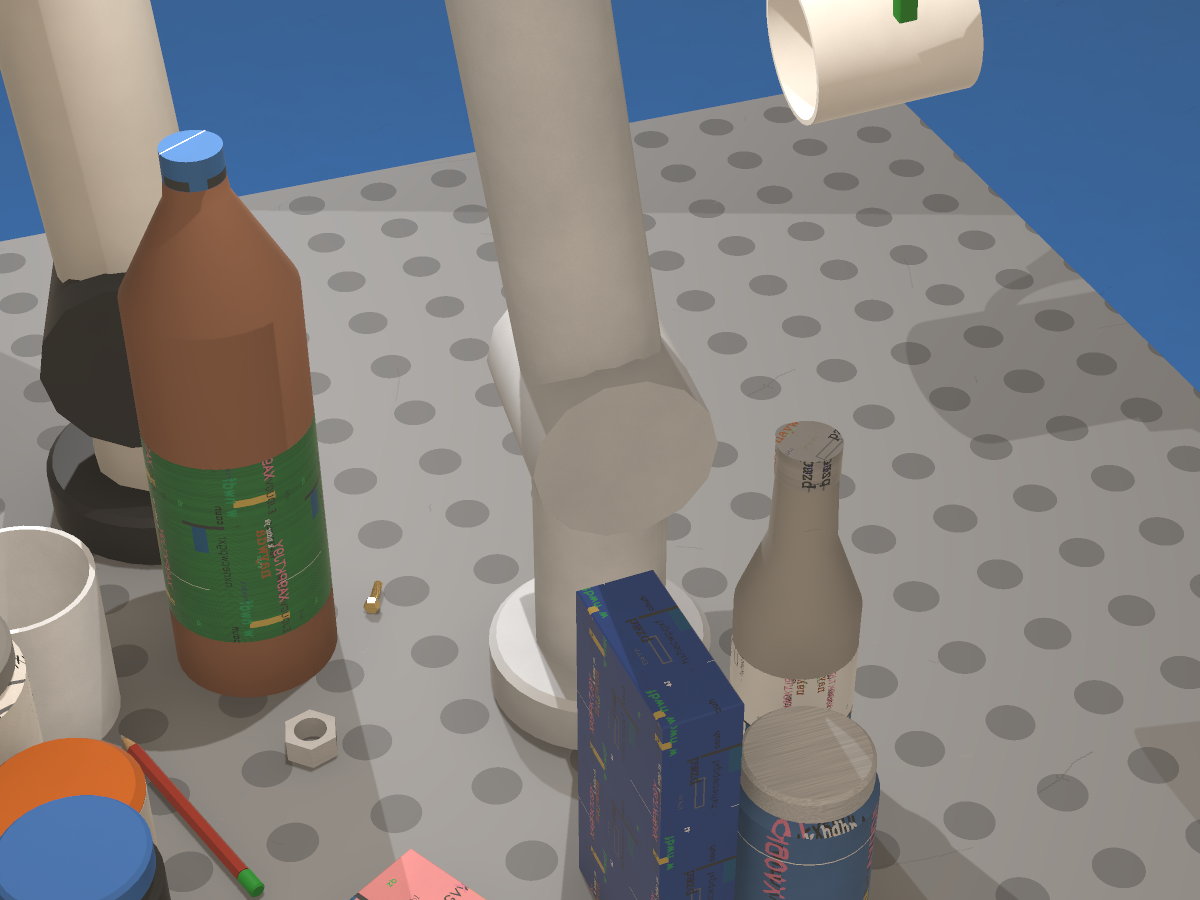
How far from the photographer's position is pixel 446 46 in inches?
137.48

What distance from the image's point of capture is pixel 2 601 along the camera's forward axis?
1.136 metres

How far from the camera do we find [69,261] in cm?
114.4

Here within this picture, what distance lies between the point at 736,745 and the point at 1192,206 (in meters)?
2.383

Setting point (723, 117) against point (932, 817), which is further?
point (723, 117)

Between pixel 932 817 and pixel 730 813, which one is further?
pixel 932 817

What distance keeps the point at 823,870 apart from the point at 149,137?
0.507 m

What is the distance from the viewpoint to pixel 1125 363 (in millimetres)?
1389

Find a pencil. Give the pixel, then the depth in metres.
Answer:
[195, 819], 1.067 metres

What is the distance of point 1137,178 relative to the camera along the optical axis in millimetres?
3155

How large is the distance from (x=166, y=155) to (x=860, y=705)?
18.13 inches

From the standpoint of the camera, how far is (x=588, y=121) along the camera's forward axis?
912mm

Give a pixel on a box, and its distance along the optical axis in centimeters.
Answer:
(653, 749), 89.1 centimeters

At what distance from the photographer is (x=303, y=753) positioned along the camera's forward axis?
110.1cm

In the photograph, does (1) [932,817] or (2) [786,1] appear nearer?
(1) [932,817]

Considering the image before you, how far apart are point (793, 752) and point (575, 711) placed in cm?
18.4

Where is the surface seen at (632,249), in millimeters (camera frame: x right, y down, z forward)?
(15, -90, 965)

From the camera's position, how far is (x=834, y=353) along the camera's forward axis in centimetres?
139.8

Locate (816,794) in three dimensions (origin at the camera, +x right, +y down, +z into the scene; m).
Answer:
(0.093, 0.148, 0.918)
